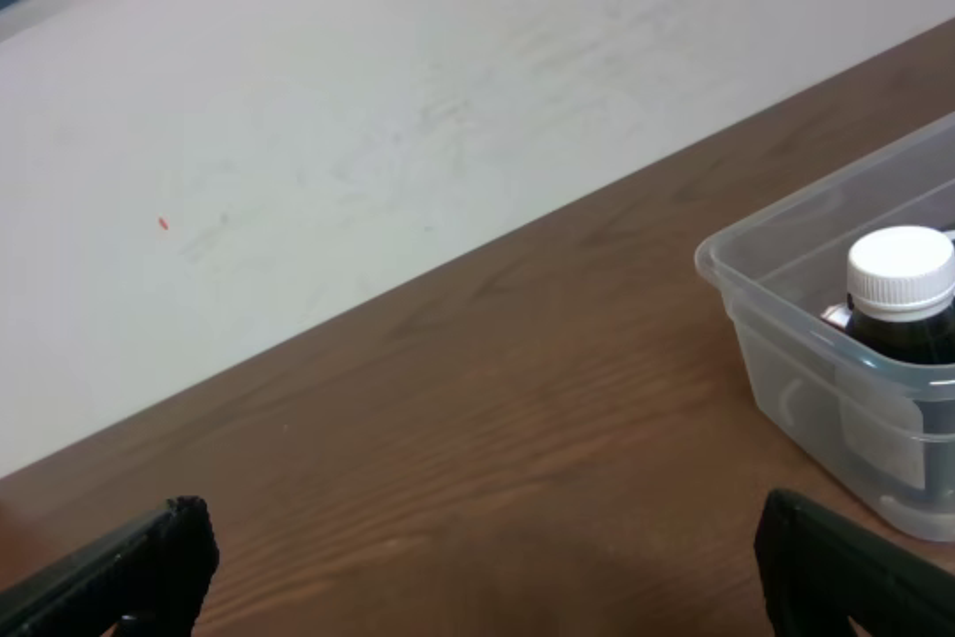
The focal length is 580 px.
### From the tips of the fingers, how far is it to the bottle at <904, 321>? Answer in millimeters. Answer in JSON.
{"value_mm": 184}

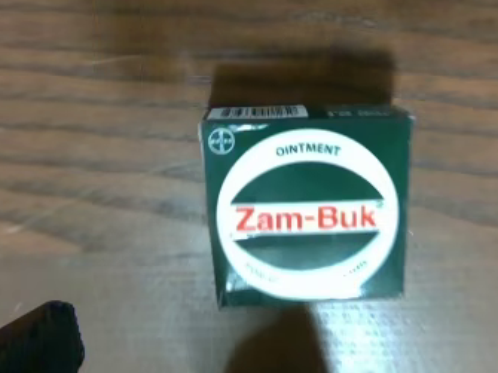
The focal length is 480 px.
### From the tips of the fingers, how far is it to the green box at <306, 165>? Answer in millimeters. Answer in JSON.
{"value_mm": 58}

